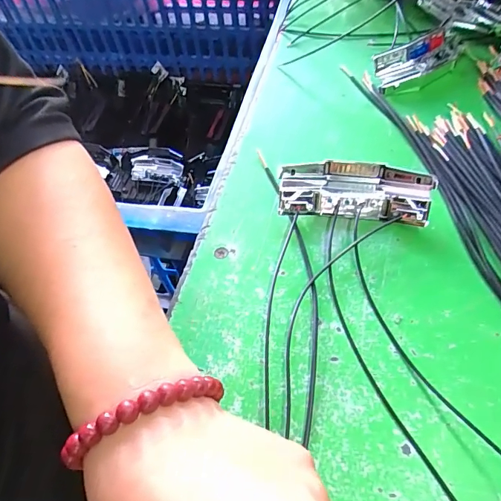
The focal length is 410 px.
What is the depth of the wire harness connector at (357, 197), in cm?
28.0
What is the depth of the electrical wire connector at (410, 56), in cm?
34.8
